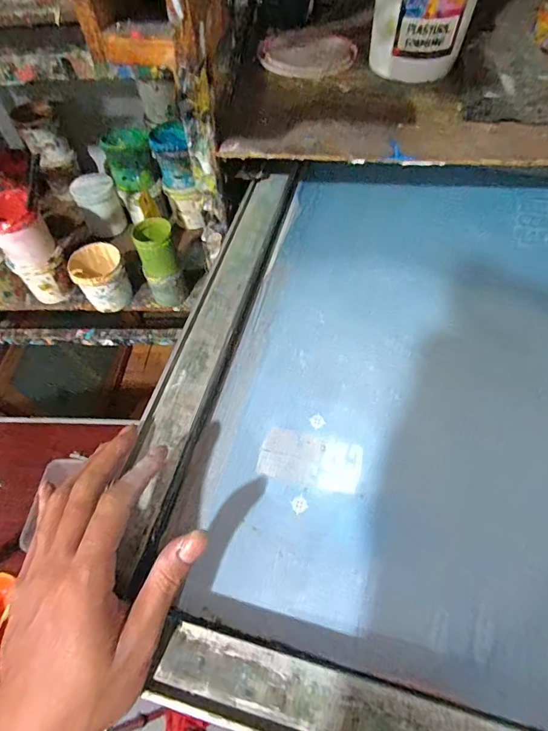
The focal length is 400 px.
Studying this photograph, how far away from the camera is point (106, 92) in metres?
1.196

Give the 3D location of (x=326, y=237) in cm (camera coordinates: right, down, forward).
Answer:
(5.9, -14.5, 45.4)

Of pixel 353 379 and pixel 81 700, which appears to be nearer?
pixel 81 700

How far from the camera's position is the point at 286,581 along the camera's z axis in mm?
277

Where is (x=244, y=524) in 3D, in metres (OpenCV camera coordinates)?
(-0.022, 0.118, 0.296)

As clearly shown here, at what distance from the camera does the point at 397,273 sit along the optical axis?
0.427 meters

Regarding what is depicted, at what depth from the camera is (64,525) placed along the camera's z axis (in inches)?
9.29

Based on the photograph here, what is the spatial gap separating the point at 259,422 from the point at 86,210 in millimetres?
1093

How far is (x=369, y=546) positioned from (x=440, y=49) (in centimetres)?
54.2

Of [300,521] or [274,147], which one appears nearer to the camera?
[300,521]

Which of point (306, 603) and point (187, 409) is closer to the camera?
point (306, 603)

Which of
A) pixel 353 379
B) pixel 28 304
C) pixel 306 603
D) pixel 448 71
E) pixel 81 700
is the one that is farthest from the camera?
pixel 28 304

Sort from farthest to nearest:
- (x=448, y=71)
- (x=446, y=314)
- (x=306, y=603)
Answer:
(x=448, y=71), (x=446, y=314), (x=306, y=603)

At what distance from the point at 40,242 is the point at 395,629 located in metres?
1.016

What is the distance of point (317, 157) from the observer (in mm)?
400

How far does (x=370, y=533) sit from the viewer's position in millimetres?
291

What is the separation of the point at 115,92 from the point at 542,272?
4.337 ft

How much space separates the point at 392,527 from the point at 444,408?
4.42 inches

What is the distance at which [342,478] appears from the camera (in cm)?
30.8

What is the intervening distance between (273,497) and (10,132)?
5.127ft

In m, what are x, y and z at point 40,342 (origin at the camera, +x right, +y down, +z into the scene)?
(-0.611, -0.059, 1.047)

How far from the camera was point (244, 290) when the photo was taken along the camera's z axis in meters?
0.379

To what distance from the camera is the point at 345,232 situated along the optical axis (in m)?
0.459
